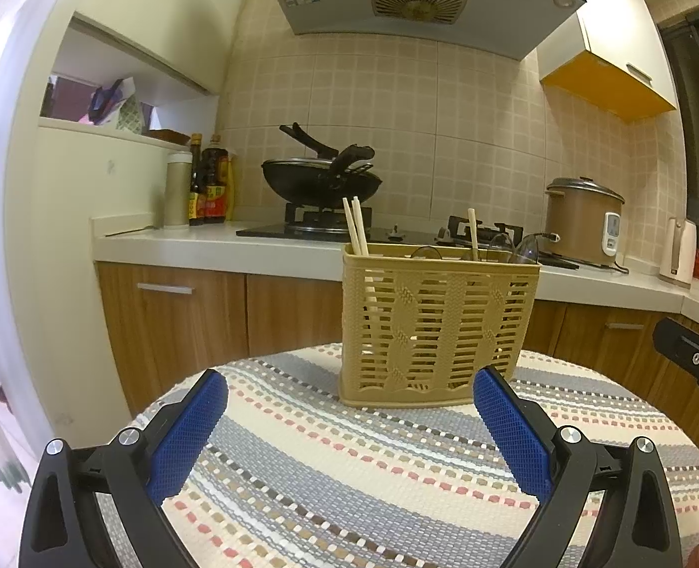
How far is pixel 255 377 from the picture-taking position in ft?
1.018

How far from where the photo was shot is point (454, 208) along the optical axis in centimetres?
100.5

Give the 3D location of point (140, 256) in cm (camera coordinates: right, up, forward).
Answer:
(-40.8, 5.5, 49.8)

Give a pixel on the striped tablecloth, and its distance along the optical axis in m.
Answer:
(375, 480), 0.189 m

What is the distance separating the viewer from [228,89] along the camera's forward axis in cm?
94.3

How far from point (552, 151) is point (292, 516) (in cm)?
129.6

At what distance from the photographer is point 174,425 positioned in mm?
71

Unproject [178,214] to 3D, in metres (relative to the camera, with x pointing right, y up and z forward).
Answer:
(-0.435, 0.177, 0.684)

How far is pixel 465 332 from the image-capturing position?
256mm

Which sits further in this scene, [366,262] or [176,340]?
[176,340]

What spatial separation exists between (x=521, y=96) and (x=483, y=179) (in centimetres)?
40.1

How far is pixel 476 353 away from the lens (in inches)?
10.37

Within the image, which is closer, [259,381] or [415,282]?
[415,282]

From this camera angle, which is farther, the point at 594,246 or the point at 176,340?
the point at 594,246

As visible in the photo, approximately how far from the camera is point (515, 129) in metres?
0.910

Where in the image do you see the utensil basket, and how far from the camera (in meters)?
(433, 328), 0.254 meters

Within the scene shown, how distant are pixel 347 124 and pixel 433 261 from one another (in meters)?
0.904

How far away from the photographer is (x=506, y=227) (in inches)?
29.56

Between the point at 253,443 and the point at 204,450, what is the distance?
0.042 m
